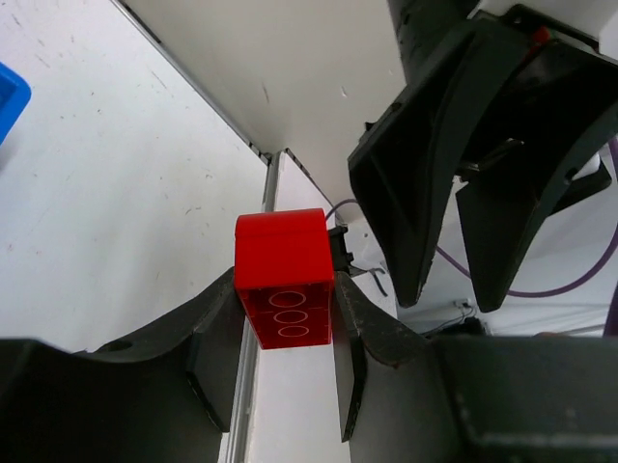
### Point (188, 278): less than 200 millimetres from camera? Reply YES or NO.
NO

### Not the pixel distance, the real one: how far is point (74, 243) from point (211, 268)?
That's roughly 187 millimetres.

### Could you estimate how far point (576, 250) is from the camera?
Somewhere near 1173 millimetres.

### Point (398, 379) — depth?
I'd say 46 millimetres.

### Length of the straight line joining point (576, 250) and point (188, 278)?
About 1220 millimetres.

